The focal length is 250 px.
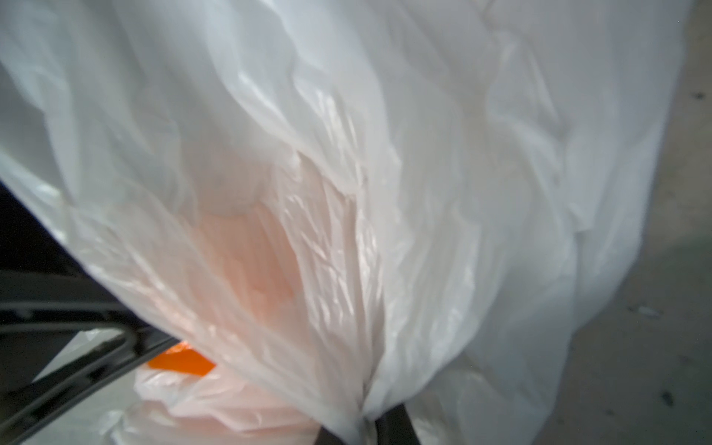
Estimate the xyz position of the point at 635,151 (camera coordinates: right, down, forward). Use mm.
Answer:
(72, -20, 66)

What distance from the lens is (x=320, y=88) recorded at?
0.202ft

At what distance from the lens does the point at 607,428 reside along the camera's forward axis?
7.5cm

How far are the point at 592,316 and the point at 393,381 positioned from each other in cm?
6.7

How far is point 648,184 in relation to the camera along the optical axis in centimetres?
6.6

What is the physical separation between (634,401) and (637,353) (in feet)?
0.044

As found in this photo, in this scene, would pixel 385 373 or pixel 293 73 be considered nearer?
pixel 293 73

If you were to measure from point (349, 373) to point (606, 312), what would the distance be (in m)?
0.081

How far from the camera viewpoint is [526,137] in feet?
0.212

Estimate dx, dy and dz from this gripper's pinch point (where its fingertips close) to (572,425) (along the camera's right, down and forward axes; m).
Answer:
(0.068, 0.007, -0.015)

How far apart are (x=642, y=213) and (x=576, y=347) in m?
0.041

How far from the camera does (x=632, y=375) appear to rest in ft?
0.238

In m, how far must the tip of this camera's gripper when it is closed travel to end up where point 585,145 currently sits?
0.098

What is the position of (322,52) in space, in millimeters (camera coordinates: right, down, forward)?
(-10, -41, 60)

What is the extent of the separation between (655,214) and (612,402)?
2.09 inches

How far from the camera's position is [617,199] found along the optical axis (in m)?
0.069

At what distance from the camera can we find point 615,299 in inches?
2.88

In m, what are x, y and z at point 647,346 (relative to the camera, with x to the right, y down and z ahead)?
(0.081, 0.030, 0.071)

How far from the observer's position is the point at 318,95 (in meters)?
0.062

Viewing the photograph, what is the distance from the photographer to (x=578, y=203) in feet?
0.225

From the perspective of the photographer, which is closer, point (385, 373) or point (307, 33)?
point (307, 33)

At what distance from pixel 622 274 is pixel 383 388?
8.1 centimetres
